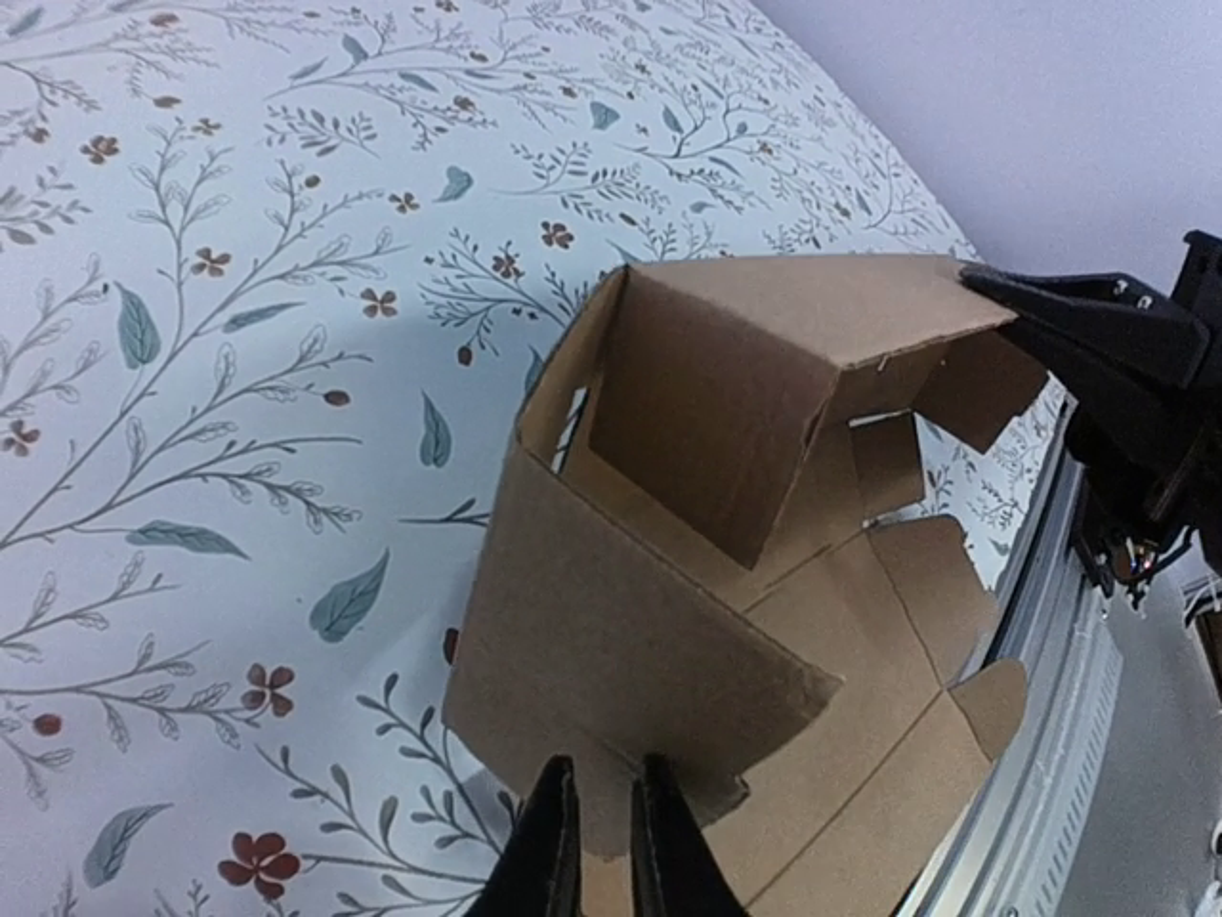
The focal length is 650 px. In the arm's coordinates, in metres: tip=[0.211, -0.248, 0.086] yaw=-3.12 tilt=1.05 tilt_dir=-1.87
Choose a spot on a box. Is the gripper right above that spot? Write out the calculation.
Box: at (690, 597)
Where the gripper would land: (574, 786)
Offset right in the picture ≈ -0.002 m
Offset up in the picture ≈ 0.024 m
Picture right, in the arm's axes = (cos(yaw), sin(yaw)) = (cos(-3.12), sin(-3.12)) = (-1.000, -0.022)
Picture up, in the arm's axes = (-sin(yaw), cos(yaw)) = (0.022, -1.000)
Move = offset right × picture right + offset up × picture up = -0.002 × (-1.000, -0.022) + 0.024 × (0.022, -1.000) = (0.003, -0.024) m
Goal = tip + move = (0.211, -0.248) + (0.003, -0.024) = (0.214, -0.272) m
Length of the move = √(0.003² + (-0.024)²) = 0.024 m
Lined up (within 0.02 m)? 0.024 ≥ 0.02, so no
